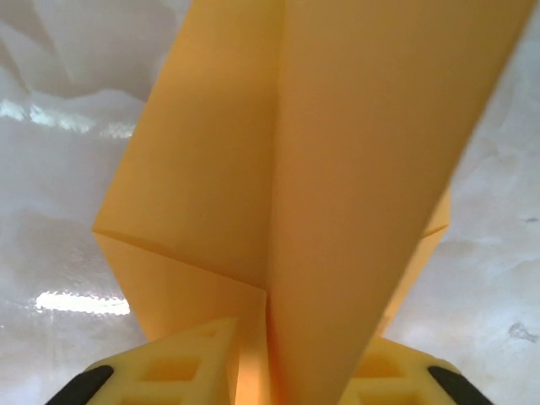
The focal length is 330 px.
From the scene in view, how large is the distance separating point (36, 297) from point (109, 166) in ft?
0.128

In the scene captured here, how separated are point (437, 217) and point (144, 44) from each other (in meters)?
0.093

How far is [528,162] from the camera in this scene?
10.3cm

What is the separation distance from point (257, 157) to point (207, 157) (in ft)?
0.042

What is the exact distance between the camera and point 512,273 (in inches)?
4.42

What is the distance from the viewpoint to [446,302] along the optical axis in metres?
0.110

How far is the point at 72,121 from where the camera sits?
7.6cm

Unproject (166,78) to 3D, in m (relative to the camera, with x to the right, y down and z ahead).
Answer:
(-0.024, -0.030, 0.078)

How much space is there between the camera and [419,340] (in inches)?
4.38

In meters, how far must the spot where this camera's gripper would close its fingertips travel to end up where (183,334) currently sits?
0.027

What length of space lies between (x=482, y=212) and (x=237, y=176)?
0.255 ft

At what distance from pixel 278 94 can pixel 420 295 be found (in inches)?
3.05

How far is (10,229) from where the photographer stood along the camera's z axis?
0.259ft

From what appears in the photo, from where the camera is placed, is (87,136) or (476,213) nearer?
(87,136)

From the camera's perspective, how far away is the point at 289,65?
0.076m

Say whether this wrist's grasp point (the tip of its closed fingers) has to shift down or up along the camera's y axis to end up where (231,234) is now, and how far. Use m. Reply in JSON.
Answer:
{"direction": "up", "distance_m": 0.028}

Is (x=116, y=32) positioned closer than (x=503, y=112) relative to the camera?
Yes

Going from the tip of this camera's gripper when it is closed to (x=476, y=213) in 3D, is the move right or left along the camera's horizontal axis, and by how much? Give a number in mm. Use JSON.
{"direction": "right", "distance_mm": 64}

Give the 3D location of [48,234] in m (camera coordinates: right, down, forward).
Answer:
(-0.055, 0.007, 0.081)

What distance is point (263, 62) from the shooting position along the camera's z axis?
81 mm

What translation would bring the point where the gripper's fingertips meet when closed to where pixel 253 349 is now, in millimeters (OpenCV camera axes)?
(-6, 7, 4)

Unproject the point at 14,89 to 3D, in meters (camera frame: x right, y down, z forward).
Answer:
(-0.056, -0.026, 0.072)

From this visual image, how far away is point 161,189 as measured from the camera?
0.275 ft

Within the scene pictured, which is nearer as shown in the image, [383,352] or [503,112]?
[383,352]

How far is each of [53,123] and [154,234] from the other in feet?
0.113
